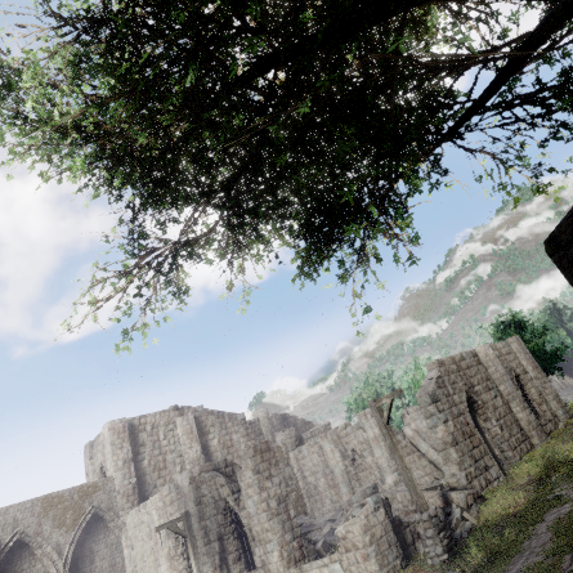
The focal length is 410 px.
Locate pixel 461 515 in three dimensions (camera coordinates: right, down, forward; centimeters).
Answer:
(634, 812, 1566)

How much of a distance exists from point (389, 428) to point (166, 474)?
22.1 metres

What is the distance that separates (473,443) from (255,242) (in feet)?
60.5

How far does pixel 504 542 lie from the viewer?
1117 cm

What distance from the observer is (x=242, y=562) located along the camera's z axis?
1972cm

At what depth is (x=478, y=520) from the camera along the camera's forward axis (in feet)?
49.3

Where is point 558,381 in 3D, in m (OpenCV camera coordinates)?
(45.99, 15.67, 70.32)

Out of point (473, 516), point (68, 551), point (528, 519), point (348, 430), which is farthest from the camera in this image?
point (348, 430)

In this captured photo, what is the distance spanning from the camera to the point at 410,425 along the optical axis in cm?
2859

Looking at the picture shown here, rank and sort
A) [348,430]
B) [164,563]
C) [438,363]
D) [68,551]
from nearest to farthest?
[438,363], [164,563], [68,551], [348,430]

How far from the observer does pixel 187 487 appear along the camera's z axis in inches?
860

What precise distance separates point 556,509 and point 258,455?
10797mm

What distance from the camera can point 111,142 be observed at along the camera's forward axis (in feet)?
14.6

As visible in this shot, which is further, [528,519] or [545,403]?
[545,403]

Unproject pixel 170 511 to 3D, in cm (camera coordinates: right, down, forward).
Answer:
(-615, 1186, 2385)

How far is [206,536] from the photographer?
68.3ft

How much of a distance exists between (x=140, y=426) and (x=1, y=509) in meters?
8.98

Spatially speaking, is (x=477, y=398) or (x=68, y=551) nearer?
(x=477, y=398)

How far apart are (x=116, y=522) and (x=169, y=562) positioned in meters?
6.18

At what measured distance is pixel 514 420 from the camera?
908 inches

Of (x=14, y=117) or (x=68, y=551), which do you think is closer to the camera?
(x=14, y=117)

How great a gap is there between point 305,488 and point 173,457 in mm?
11724

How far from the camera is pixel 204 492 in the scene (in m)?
21.3
